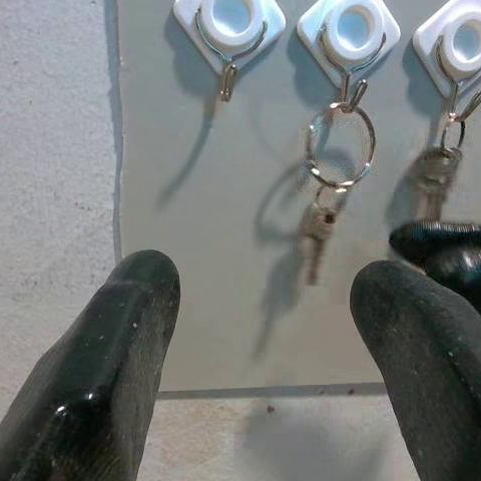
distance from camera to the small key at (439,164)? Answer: 23 cm
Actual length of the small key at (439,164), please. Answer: 4 cm
